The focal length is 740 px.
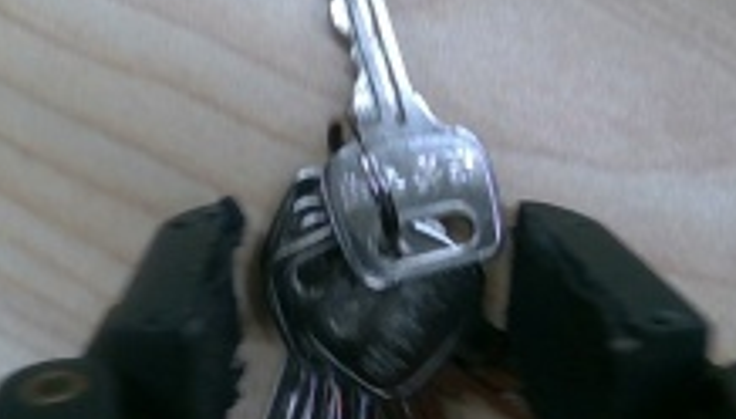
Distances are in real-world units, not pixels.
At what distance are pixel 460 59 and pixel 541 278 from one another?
40mm

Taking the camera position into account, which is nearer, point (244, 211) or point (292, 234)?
point (292, 234)

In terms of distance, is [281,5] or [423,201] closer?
[423,201]

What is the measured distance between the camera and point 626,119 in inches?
4.31

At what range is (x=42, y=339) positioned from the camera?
109 millimetres

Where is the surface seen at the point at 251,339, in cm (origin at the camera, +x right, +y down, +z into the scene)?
(-1.6, 1.8, 9.8)

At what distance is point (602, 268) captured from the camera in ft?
0.255

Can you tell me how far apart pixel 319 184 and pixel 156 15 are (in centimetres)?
4.1

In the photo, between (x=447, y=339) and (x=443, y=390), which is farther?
(x=443, y=390)

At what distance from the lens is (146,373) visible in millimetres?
67

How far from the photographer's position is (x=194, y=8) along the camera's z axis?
0.108 metres

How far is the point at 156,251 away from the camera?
8.0 cm

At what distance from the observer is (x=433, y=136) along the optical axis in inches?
3.45

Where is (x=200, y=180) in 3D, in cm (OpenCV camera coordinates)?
(-2.5, -0.4, 10.9)

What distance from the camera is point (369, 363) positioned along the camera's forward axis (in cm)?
9.5

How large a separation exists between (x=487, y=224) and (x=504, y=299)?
0.012 m

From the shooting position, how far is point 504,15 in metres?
0.109

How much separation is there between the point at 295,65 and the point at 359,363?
0.145ft

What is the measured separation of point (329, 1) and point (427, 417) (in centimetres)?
6.2

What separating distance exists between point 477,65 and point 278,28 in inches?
1.17

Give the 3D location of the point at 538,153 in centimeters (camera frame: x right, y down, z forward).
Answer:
(2.5, -0.8, 10.9)
